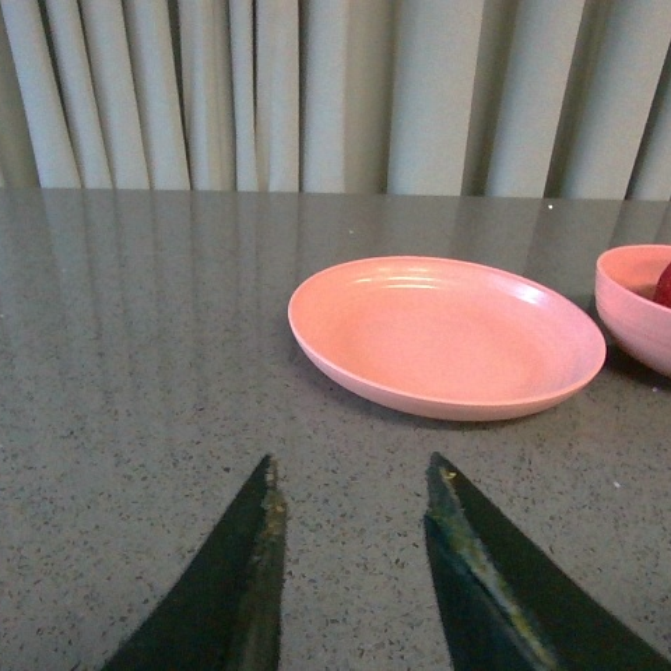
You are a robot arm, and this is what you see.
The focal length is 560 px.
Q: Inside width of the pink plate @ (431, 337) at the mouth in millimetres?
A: 188
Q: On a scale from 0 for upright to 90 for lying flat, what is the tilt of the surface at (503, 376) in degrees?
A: 88
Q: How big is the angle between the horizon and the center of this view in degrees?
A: 29
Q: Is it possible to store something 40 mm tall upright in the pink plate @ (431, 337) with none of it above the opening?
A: no
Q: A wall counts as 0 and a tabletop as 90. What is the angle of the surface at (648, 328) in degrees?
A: 17
